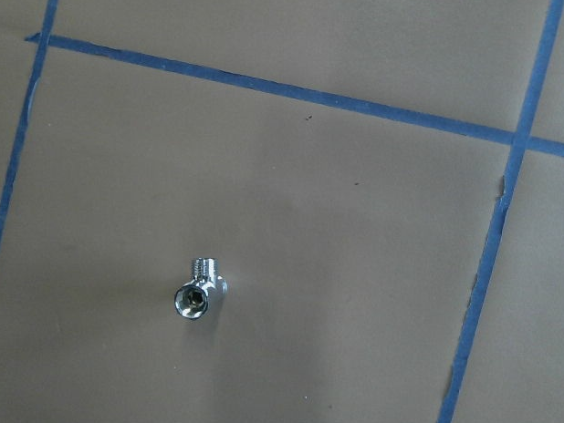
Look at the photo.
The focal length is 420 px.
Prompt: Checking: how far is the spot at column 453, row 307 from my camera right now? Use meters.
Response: 0.321 m

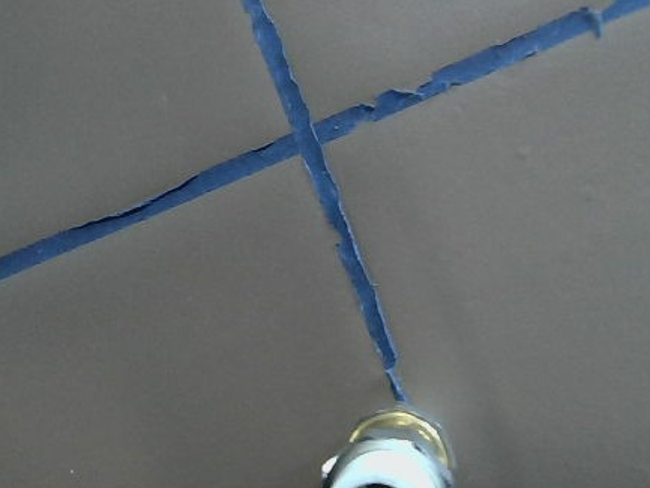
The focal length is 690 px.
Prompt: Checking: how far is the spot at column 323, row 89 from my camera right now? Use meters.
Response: 0.304 m

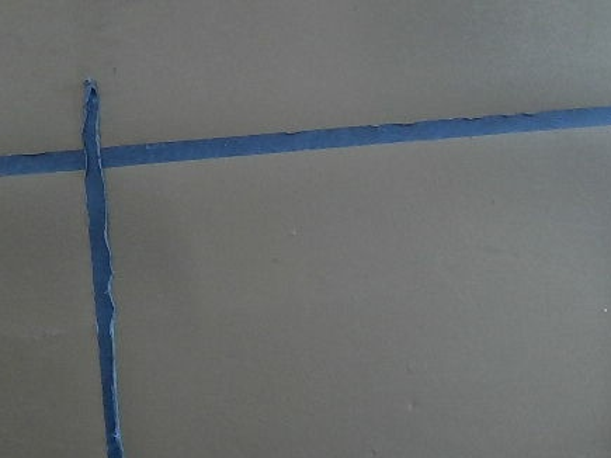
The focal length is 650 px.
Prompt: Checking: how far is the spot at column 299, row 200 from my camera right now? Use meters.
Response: 0.326 m

